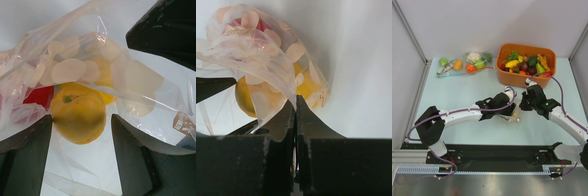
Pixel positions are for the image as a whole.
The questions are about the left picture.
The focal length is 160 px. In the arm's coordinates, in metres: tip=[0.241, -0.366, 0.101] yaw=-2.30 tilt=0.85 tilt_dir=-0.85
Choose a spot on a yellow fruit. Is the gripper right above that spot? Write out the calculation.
Yellow fruit: pixel (79, 118)
Where the gripper would land: (80, 116)
Offset right in the image ≈ -0.002 m
Offset up in the image ≈ -0.001 m
Image right, in the arm's axes = (cos(yaw), sin(yaw)) = (cos(-2.30), sin(-2.30)) = (-0.666, -0.746)
Image up, in the arm's axes = (-sin(yaw), cos(yaw)) = (0.746, -0.666)
Move = offset right × image right + offset up × image up = -0.002 × (-0.666, -0.746) + (-0.001) × (0.746, -0.666) = (0.001, 0.002) m
Goal = tip + move = (0.241, -0.366) + (0.001, 0.002) = (0.242, -0.364) m
Distance to move = √(0.001² + 0.002²) = 0.002 m
Lined up (within 0.02 m)? 0.002 < 0.02, so yes
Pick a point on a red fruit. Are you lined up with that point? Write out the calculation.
Red fruit: pixel (38, 96)
Where the gripper would land: (80, 116)
Offset right in the image ≈ -0.044 m
Offset up in the image ≈ 0.019 m
Image right, in the arm's axes = (cos(yaw), sin(yaw)) = (cos(-2.30), sin(-2.30)) = (-0.666, -0.746)
Image up, in the arm's axes = (-sin(yaw), cos(yaw)) = (0.746, -0.666)
Move = offset right × image right + offset up × image up = -0.044 × (-0.666, -0.746) + 0.019 × (0.746, -0.666) = (0.043, 0.020) m
Goal = tip + move = (0.241, -0.366) + (0.043, 0.020) = (0.284, -0.346) m
Distance to move = √(0.043² + 0.020²) = 0.047 m
Lined up (within 0.02 m)? 0.047 ≥ 0.02, so no
